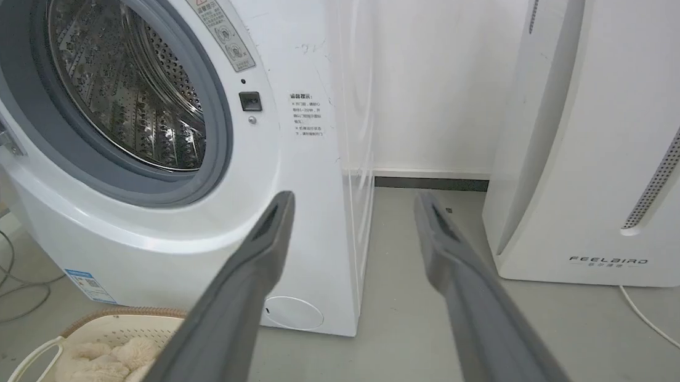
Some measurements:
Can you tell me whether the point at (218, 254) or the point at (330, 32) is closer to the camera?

point at (330, 32)

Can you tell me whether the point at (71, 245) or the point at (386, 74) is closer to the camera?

point at (71, 245)

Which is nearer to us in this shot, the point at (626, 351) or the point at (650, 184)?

point at (650, 184)

